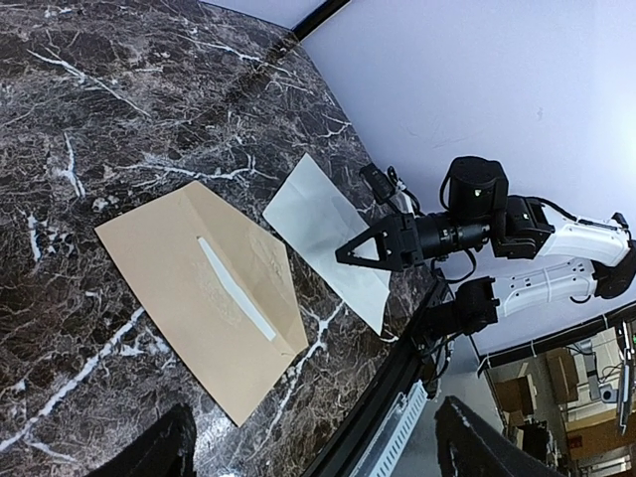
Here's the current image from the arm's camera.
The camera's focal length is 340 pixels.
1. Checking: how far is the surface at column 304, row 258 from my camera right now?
17.4 in
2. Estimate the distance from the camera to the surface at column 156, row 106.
13.8 in
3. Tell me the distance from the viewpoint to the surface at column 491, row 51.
23.7 in
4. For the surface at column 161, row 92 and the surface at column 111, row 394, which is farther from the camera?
the surface at column 161, row 92
